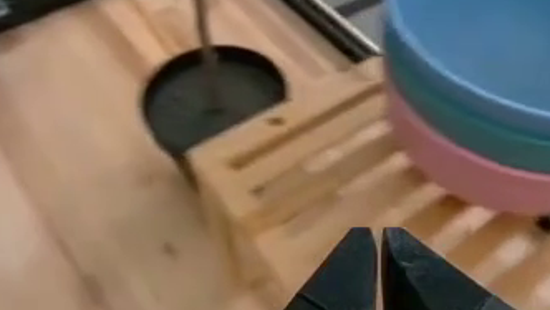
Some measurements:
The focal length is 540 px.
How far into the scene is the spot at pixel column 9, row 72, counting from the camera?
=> About 63.0 centimetres
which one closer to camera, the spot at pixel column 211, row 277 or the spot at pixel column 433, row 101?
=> The spot at pixel column 433, row 101
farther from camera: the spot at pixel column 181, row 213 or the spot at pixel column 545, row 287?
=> The spot at pixel column 181, row 213
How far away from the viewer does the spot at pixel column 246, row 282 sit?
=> About 44.8 centimetres
